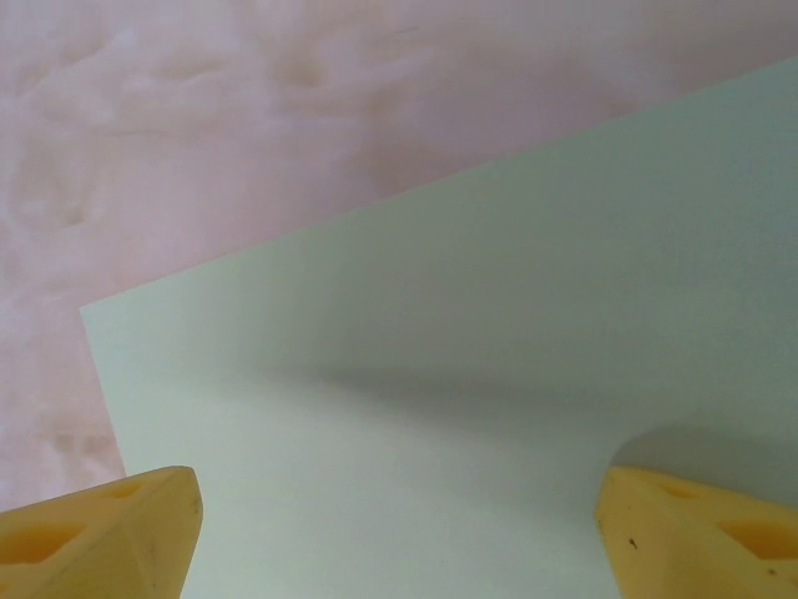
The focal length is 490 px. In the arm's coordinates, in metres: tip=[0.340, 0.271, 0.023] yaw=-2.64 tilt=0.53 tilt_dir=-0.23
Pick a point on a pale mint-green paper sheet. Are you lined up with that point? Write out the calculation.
Pale mint-green paper sheet: pixel (400, 389)
Spot straight below the gripper: (426, 464)
Error right in the picture ≈ -0.006 m
Error up in the picture ≈ 0.017 m
Picture right, in the arm's axes = (cos(yaw), sin(yaw)) = (cos(-2.64), sin(-2.64)) = (-0.877, -0.481)
Picture up, in the arm's axes = (-sin(yaw), cos(yaw)) = (0.481, -0.877)
Move = error right × picture right + error up × picture up = -0.006 × (-0.877, -0.481) + 0.017 × (0.481, -0.877) = (0.013, -0.012) m
Target = tip + move = (0.340, 0.271) + (0.013, -0.012) = (0.353, 0.259) m
Length of the move = √(0.013² + (-0.012)²) = 0.018 m
Lined up (within 0.02 m)? 0.018 < 0.02, so yes
